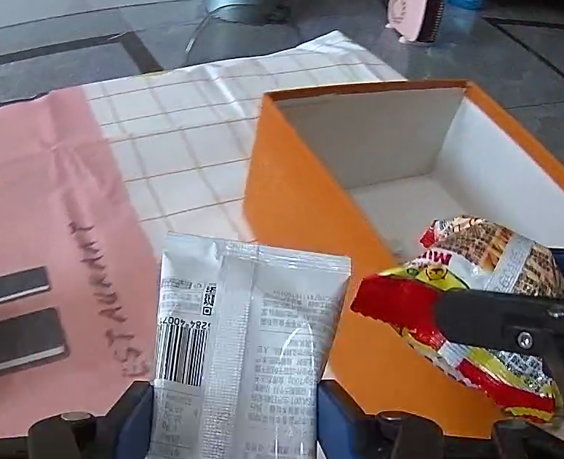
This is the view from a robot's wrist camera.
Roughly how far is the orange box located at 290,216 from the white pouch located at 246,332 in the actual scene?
22.8 cm
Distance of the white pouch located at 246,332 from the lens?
15.2 cm
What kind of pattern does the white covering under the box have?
It has a grid of thin brownish lines forming squares.
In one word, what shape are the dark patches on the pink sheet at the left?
Rectangular
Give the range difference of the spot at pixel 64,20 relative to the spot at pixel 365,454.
144.3 cm
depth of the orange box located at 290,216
37.6 cm
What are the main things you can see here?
Open box, two packets, pink sheet, checked covering, gripper
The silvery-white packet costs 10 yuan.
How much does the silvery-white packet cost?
The silvery-white packet costs 10 yuan.
